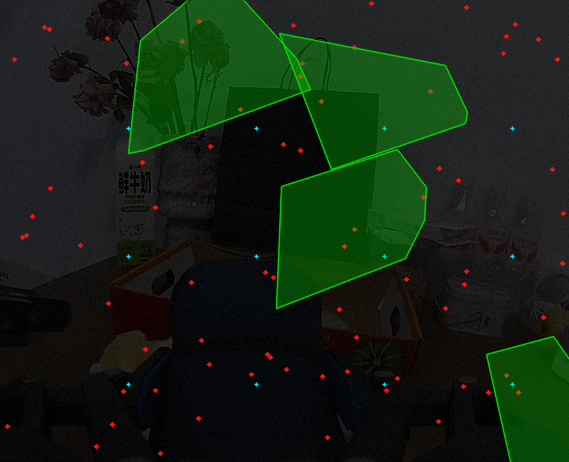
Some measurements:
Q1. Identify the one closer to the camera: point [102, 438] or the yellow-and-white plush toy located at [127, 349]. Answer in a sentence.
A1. In the depth comparison of point [102, 438] and the yellow-and-white plush toy located at [127, 349], the closer one is point [102, 438].

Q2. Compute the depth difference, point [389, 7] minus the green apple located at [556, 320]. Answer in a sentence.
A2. Taking the green apple located at [556, 320] as the reference, point [389, 7] is farther away by 6.2 inches.

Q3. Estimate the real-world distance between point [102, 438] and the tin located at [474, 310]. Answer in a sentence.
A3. Measured point to point, point [102, 438] and the tin located at [474, 310] are 22.0 inches apart.

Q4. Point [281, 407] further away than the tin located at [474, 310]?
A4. No

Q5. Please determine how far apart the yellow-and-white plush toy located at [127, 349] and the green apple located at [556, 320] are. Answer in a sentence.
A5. A straight line from the yellow-and-white plush toy located at [127, 349] to the green apple located at [556, 320] would be 21.8 inches long.

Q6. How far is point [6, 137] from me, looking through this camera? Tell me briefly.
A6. Looking through the camera, point [6, 137] is about 36.8 inches away.

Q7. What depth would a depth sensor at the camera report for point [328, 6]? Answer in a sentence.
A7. From the look of it, point [328, 6] is 24.8 inches from the camera.

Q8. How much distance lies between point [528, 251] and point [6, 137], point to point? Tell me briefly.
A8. Point [528, 251] and point [6, 137] are 53.6 inches apart.

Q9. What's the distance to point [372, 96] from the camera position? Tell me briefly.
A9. Looking through the camera, point [372, 96] is about 20.6 inches away.

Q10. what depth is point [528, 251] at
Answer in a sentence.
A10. From the look of it, point [528, 251] is 21.6 inches from the camera.

